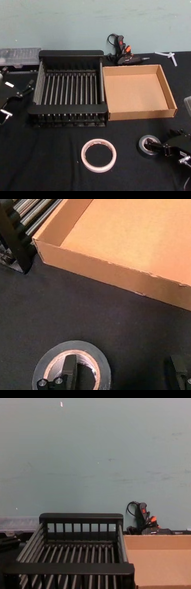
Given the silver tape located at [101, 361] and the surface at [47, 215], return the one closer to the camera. the silver tape located at [101, 361]
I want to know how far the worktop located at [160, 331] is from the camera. approx. 8.2 inches
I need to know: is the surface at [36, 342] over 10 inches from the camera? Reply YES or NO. NO
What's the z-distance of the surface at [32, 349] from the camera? approx. 8.5 inches
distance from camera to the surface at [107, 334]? approx. 8.4 inches
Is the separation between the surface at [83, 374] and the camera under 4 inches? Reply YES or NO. NO
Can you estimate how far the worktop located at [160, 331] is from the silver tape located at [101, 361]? approx. 2.4 inches
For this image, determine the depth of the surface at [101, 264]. approx. 8.7 inches
